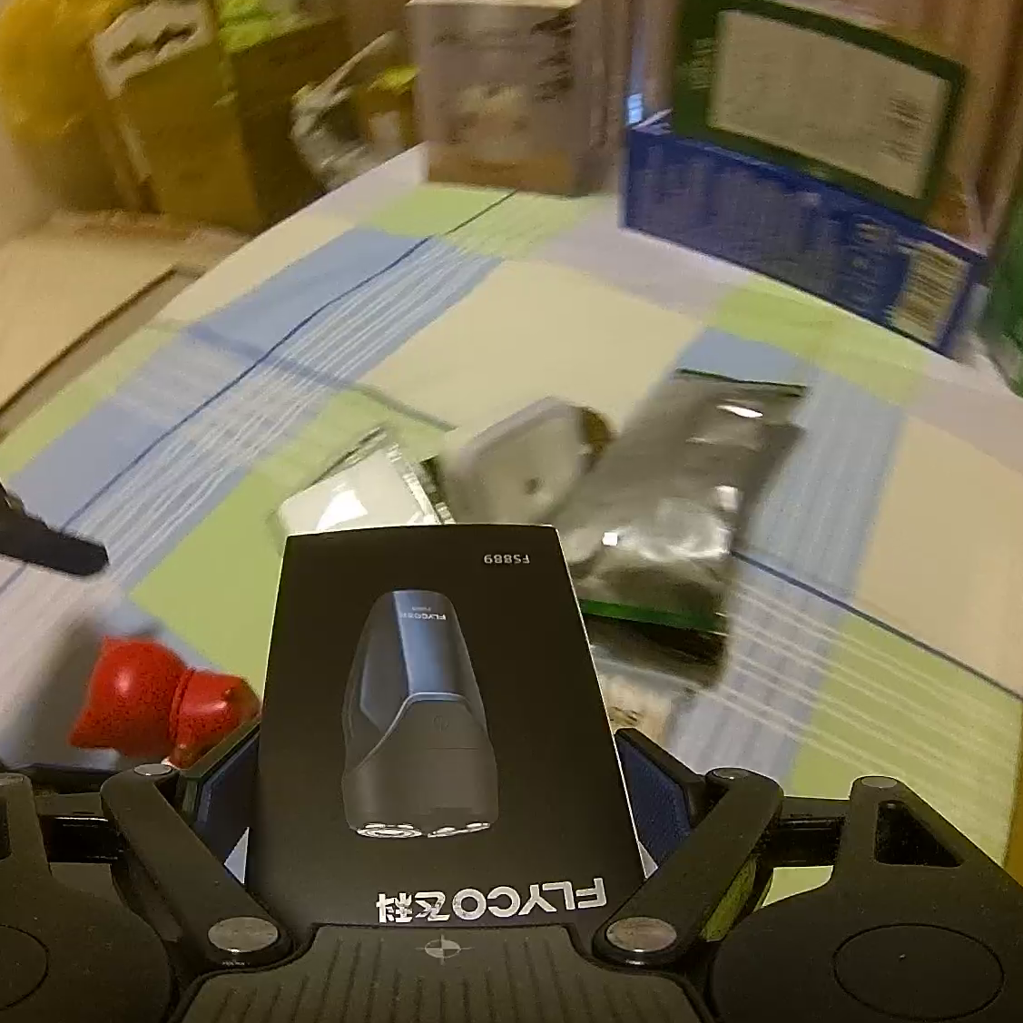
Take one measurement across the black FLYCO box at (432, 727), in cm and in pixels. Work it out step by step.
True size ≈ 5.4 cm
Edge pixels: (264, 720), (610, 736)
Size in the image = sqrt((610 - 264)^2 + (736 - 720)^2) = 346 px
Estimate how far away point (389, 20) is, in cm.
127.4
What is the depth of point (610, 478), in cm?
28.0
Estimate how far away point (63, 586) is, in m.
0.307
